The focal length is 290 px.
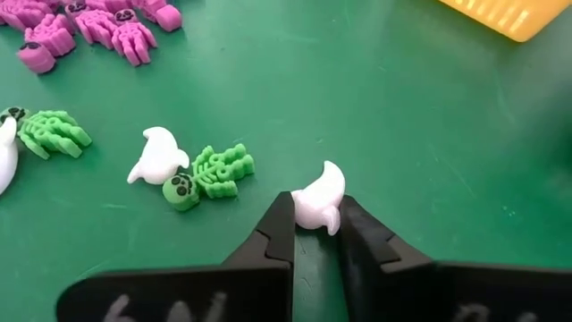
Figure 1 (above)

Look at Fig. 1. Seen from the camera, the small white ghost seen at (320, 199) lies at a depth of 10.0 cm.
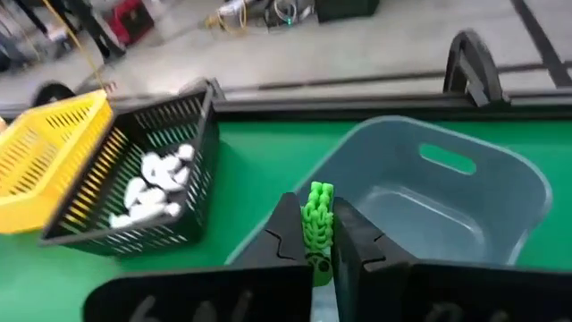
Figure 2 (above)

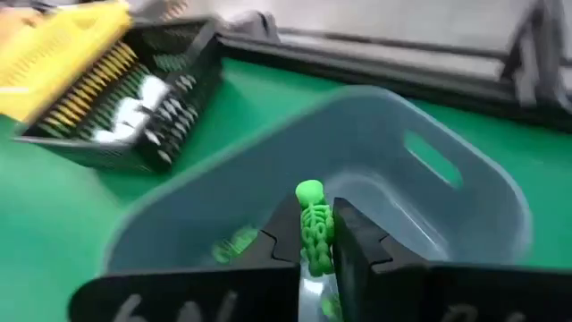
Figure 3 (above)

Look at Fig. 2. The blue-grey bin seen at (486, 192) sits 15.2 cm from the camera.
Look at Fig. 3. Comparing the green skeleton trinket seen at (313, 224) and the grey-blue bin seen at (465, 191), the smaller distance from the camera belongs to the green skeleton trinket.
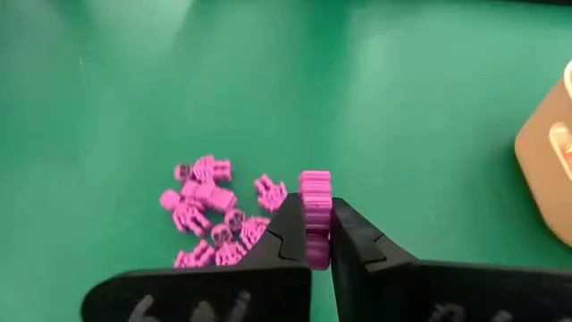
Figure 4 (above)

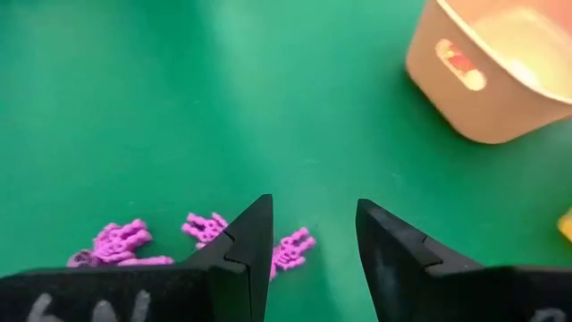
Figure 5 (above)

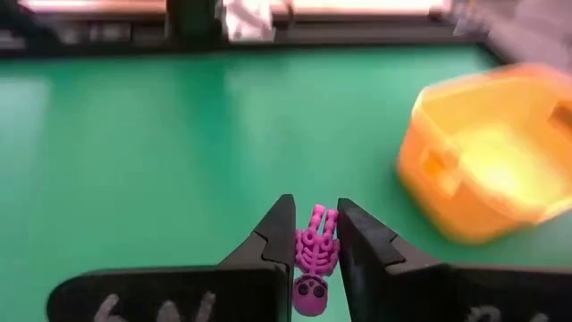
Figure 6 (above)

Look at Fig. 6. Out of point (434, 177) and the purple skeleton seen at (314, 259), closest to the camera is the purple skeleton seen at (314, 259).
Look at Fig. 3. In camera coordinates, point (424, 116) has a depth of 13.0 cm.
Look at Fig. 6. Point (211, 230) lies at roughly 18.9 cm from the camera.
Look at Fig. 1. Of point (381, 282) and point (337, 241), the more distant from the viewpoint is point (337, 241).
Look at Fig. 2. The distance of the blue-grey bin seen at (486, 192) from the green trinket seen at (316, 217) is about 11.3 cm.
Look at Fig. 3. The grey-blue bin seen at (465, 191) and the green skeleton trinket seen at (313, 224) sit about 7.0 cm from each other.
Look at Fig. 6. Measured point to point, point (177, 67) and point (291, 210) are 25.3 cm apart.
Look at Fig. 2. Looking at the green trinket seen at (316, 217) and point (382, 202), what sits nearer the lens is the green trinket seen at (316, 217).
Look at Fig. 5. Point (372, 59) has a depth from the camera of 20.7 cm.
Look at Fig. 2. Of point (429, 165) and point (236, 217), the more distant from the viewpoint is point (236, 217).
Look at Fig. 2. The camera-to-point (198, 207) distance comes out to 22.3 cm.
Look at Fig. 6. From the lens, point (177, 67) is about 29.0 cm away.
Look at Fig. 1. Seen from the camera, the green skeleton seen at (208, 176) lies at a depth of 10.7 cm.
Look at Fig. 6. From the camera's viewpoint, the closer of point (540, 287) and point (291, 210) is point (540, 287).
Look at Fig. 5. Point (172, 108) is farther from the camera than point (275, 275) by 3.7 cm.
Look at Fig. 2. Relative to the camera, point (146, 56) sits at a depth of 288.7 cm.
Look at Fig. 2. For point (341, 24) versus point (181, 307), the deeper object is point (341, 24).
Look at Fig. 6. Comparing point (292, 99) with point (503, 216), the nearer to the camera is point (503, 216).
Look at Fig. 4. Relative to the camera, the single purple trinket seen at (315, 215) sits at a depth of 9.7 cm.
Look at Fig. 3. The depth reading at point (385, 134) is 14.8 cm.
